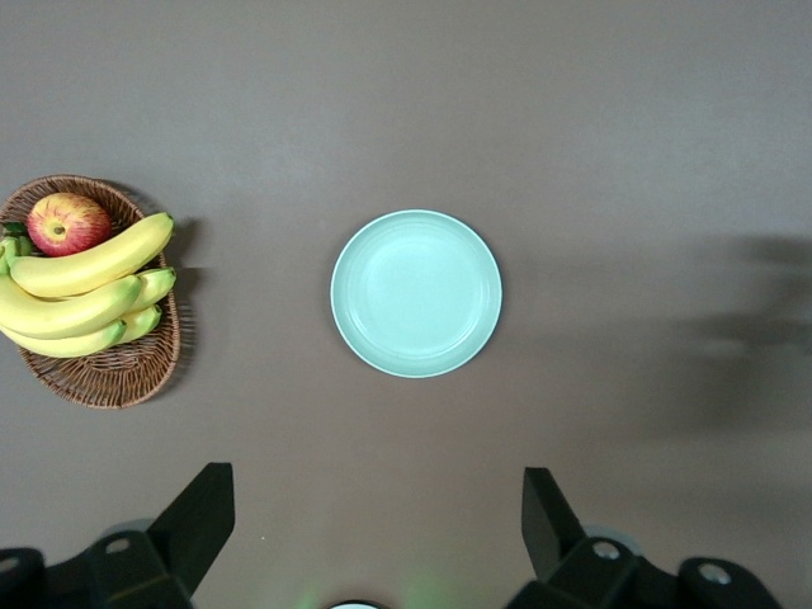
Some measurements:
**Please estimate the fingertips' distance from the mint-green plate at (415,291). In inches, please. No need to be exact.**
The fingertips are 17 inches from the mint-green plate.

